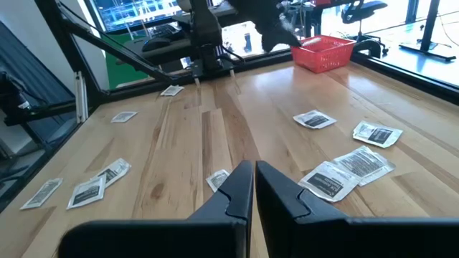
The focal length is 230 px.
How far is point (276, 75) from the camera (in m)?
0.625
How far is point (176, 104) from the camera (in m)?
0.580
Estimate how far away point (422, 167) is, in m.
0.270
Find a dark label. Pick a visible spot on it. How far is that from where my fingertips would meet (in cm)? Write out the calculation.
Where the fingertips would meet: pixel (257, 169), depth ≈ 10.9 cm
Dark label: pixel (324, 183), depth ≈ 27.8 cm
Ahead = object depth - fingertip depth = 27.8 - 10.9 = 16.9 cm
Right of the fingertips ≈ 9.7 cm
Down from the fingertips ≈ 4.6 cm
Total distance = √(ahead² + right² + down²) = √(16.9² + 9.7² + 4.6²) = 20.0 cm
